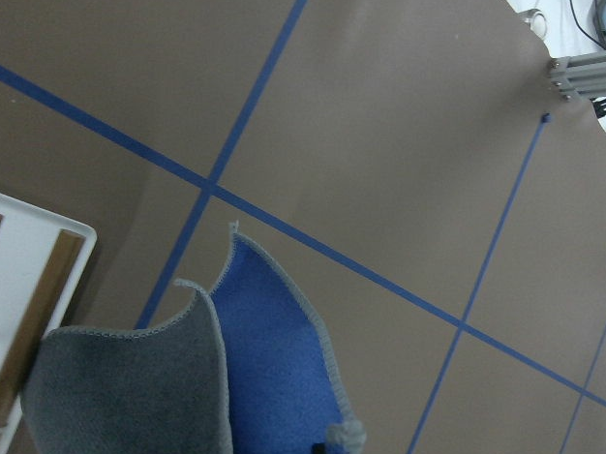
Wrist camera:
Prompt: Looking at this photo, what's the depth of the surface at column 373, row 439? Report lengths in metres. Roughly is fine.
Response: 0.55 m.

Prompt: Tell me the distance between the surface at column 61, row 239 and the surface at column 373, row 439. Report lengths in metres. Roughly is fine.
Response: 0.43 m.

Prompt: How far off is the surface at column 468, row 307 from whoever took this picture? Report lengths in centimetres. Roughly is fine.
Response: 62 cm.

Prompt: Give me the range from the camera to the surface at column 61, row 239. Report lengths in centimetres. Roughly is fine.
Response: 35 cm.

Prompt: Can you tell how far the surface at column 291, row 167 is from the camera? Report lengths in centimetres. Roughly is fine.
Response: 45 cm.

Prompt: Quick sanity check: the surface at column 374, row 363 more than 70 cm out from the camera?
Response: No.

